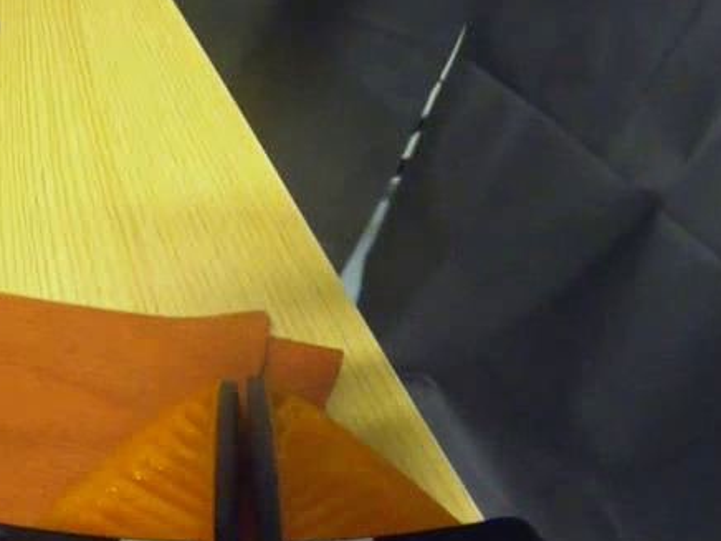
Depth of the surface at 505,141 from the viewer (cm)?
50.8 centimeters
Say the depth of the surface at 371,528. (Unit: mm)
91 millimeters
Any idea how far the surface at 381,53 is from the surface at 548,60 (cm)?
18.4 centimeters
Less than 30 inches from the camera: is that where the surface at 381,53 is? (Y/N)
Y
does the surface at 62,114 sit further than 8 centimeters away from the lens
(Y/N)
Y
